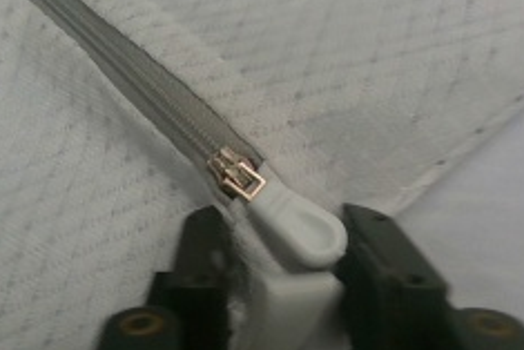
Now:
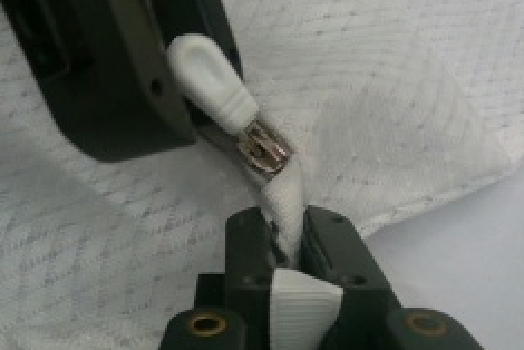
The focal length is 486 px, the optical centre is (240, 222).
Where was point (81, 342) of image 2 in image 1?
hidden
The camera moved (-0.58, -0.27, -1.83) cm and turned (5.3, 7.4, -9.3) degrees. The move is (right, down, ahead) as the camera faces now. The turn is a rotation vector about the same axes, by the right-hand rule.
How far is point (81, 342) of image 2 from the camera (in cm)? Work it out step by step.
In image 1: hidden, so can't triangulate
Depth by eye: about 12.3 cm
